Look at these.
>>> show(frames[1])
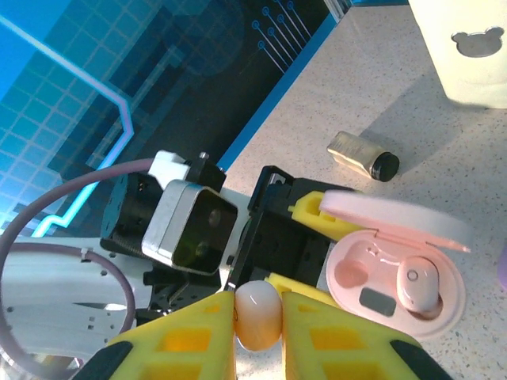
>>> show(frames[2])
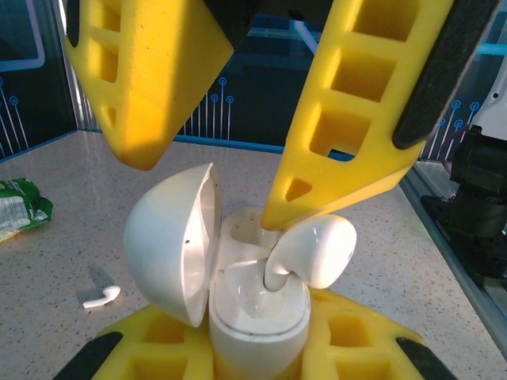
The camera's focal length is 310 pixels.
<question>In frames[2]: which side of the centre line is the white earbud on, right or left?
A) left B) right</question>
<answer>A</answer>
